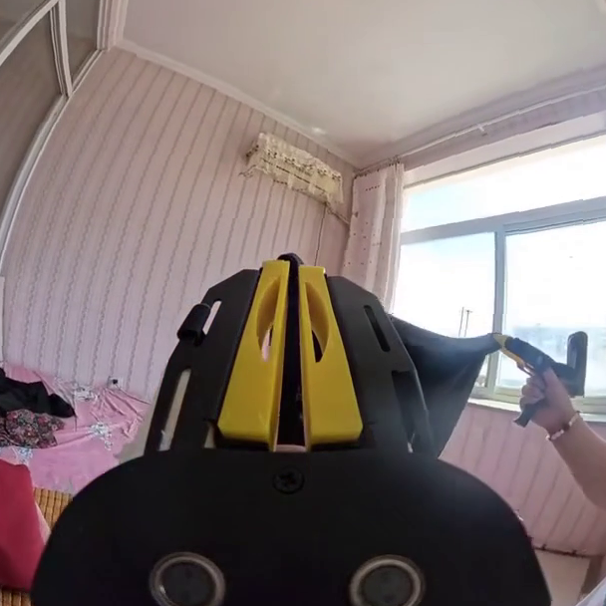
1. Depth order question: does pixel (489, 418) come after pixel (349, 200) going away from the camera?
no
2. Camera-wise, pixel (221, 244) or pixel (105, 319), which is closer? Tell me briefly.
Pixel (105, 319), by the look of it.
3. Range to pixel (289, 205)? (Unit: m) Tell me briefly.
Its depth is about 2.31 m.
